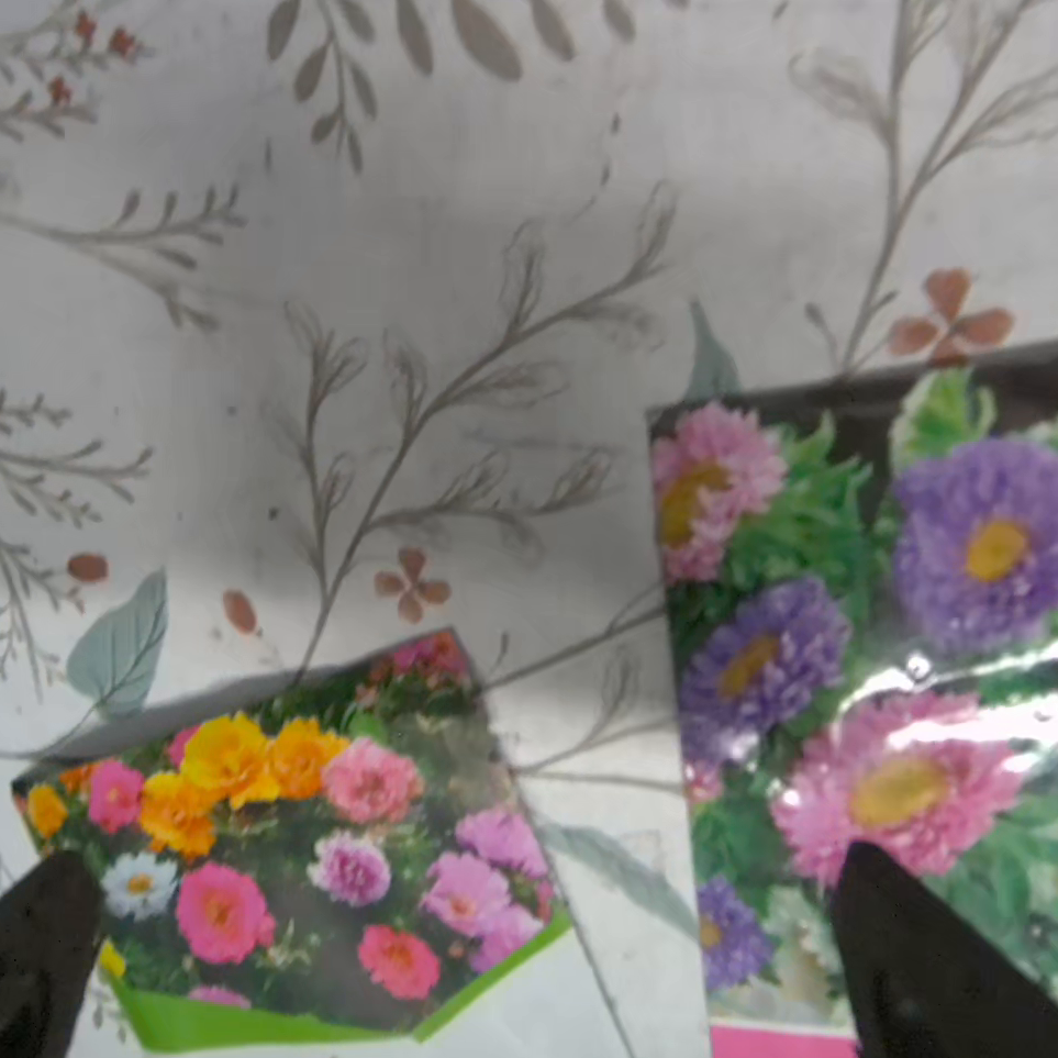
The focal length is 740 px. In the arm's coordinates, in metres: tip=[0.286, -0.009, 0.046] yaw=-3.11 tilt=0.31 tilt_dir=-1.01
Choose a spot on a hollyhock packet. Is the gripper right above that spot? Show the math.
Hollyhock packet: pixel (345, 969)
Spot straight below the gripper: (481, 742)
Gap right in the picture ≈ -0.027 m
Gap up in the picture ≈ -0.051 m
Picture right, in the arm's axes = (cos(yaw), sin(yaw)) = (cos(-3.11), sin(-3.11)) = (-1.000, -0.032)
Picture up, in the arm's axes = (-sin(yaw), cos(yaw)) = (0.032, -1.000)
Move = gap right × picture right + gap up × picture up = -0.027 × (-1.000, -0.032) + (-0.051) × (0.032, -1.000) = (0.025, 0.052) m
New position = tip + move = (0.286, -0.009) + (0.025, 0.052) = (0.311, 0.043) m
Length of the move = √(0.025² + 0.052²) = 0.058 m
Lined up (within 0.02 m)? 0.058 ≥ 0.02, so no
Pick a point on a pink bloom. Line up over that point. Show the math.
Pink bloom: pixel (719, 465)
Spot straight below the gripper: (481, 742)
Gap right in the picture ≈ 0.035 m
Gap up in the picture ≈ 0.046 m
Picture right, in the arm's axes = (cos(yaw), sin(yaw)) = (cos(-3.11), sin(-3.11)) = (-1.000, -0.032)
Picture up, in the arm's axes = (-sin(yaw), cos(yaw)) = (0.032, -1.000)
Move = gap right × picture right + gap up × picture up = 0.035 × (-1.000, -0.032) + 0.046 × (0.032, -1.000) = (-0.034, -0.047) m
New position = tip + move = (0.286, -0.009) + (-0.034, -0.047) = (0.252, -0.056) m
Length of the move = √((-0.034)² + (-0.047)²) = 0.058 m
Lined up before the move (within 0.02 m)? 0.058 ≥ 0.02, so no
